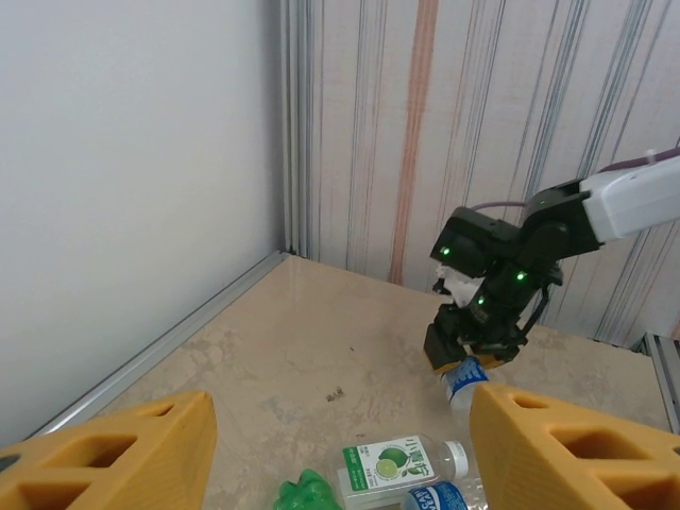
The difference in camera distance, pixel [359, 50] minus pixel [112, 181], is 16 cm.
The difference in camera distance, pixel [333, 57] minus pixel [617, 158], is 13 cm.
Between pixel [165, 234] and pixel [601, 366], the distance is 76 cm.
Along the camera's viewing axis, pixel [165, 234] is 72 cm out.
The distance from the camera to pixel [605, 21] is 59 cm.
The distance from the camera to pixel [601, 366] comes out to 66 cm.
The real-world distance between pixel [605, 21] and pixel [617, 158] is approximately 20 cm.
